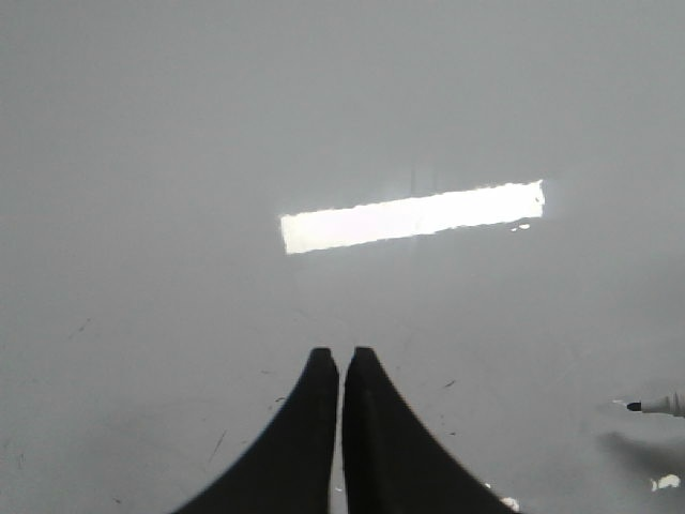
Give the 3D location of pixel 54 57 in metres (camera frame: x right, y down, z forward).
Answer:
(-0.205, -0.126, 0.378)

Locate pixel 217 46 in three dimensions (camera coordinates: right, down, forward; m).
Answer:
(-0.095, -0.144, 0.404)

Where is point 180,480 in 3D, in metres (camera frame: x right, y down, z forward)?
(-0.084, 0.127, 0.276)

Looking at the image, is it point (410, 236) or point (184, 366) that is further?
point (410, 236)

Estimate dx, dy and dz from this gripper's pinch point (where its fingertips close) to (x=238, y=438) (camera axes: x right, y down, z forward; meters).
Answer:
(-0.057, 0.077, 0.172)

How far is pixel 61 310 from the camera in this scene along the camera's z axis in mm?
308

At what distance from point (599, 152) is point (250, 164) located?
26.3cm

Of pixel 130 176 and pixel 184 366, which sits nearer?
pixel 184 366

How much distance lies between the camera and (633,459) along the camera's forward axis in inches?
11.86

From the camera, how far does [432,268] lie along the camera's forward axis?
346 mm

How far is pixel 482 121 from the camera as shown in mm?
407

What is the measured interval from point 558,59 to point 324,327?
0.30m

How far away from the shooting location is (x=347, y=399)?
0.10 m

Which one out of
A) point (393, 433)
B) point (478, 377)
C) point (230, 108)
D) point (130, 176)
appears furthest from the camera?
point (230, 108)

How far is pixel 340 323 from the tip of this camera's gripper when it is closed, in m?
0.21

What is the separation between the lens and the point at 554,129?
411mm

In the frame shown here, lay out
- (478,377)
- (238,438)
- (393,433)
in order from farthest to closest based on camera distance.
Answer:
(478,377)
(238,438)
(393,433)

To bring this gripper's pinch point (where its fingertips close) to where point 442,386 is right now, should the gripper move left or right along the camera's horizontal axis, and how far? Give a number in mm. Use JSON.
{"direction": "right", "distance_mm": 59}

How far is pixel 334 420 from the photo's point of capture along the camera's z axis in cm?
8.7

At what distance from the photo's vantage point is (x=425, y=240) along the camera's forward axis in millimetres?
355

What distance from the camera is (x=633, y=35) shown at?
1.517 ft

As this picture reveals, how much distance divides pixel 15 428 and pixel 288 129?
245 millimetres

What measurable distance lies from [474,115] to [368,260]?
153 millimetres

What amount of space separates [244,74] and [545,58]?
0.25m

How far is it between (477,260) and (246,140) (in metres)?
0.18

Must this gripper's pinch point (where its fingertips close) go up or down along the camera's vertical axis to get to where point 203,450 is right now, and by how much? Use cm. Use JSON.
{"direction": "down", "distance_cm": 8.2}

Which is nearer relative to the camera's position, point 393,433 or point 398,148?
point 393,433
